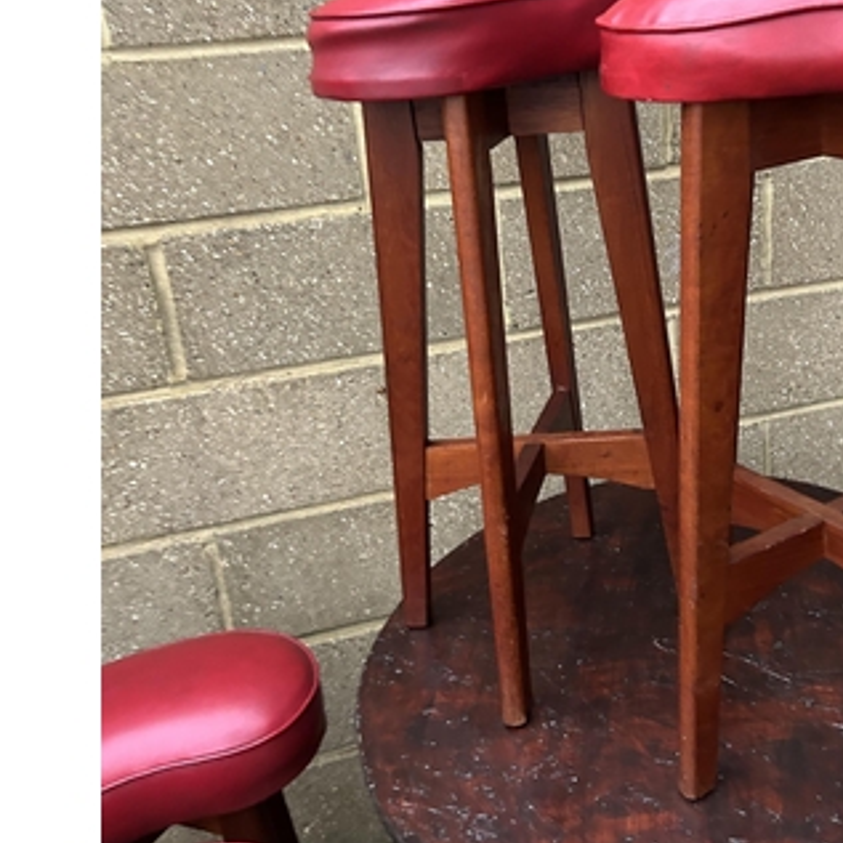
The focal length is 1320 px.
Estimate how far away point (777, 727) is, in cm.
127.2
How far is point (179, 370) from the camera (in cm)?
184.0
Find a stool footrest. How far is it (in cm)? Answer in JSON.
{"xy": [557, 453], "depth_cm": 142.3}
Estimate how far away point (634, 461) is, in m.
1.384
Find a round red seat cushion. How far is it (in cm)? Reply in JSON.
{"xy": [839, 25], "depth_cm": 98.6}
